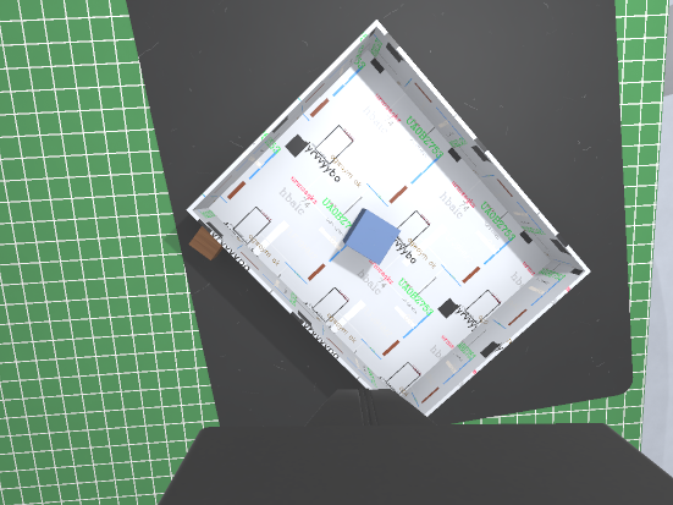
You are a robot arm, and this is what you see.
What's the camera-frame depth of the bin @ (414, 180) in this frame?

0.445 meters

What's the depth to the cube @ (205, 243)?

0.421 meters

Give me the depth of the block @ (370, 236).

0.412 meters

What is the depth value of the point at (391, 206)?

0.447 meters

